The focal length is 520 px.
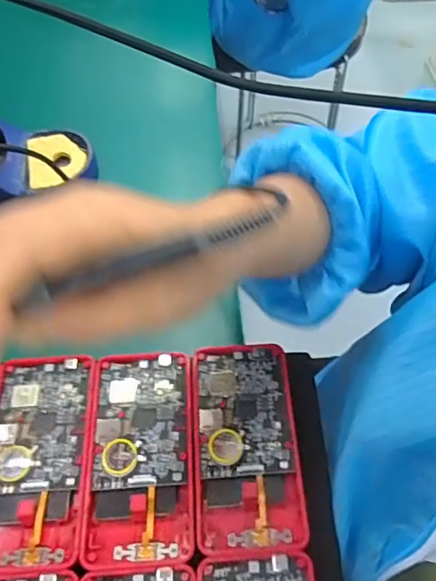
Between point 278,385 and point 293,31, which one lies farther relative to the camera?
point 293,31

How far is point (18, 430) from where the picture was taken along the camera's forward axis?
13.14 inches

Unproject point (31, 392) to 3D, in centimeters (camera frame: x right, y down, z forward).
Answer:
(-12.0, 6.5, 34.6)

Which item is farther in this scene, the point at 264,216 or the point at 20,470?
the point at 20,470

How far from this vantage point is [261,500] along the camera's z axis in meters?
0.314

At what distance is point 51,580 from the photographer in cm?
29.3

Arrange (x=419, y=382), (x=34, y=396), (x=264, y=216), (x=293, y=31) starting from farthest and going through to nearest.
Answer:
(x=293, y=31) → (x=34, y=396) → (x=419, y=382) → (x=264, y=216)

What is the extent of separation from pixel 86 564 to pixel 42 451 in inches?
2.76

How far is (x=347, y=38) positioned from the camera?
1007 millimetres

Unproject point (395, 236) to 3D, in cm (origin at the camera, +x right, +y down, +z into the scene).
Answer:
(10.8, -3.3, 31.1)

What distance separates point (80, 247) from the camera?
0.625 ft

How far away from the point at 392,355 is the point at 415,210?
9.2 centimetres

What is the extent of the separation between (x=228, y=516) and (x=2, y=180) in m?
0.310

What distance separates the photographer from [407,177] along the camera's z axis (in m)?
0.304

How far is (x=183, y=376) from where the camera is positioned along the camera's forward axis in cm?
35.1

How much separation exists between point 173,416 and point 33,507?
3.62 inches

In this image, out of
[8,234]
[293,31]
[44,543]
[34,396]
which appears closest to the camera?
[8,234]

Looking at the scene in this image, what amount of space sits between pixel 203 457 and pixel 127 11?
0.614m

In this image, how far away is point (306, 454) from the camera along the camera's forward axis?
34.1 centimetres

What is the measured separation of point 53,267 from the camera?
0.187 m

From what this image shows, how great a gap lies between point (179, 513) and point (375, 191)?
220mm

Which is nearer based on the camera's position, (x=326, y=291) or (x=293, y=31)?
(x=326, y=291)

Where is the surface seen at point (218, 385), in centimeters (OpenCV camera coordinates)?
(0.1, 6.1, 34.6)
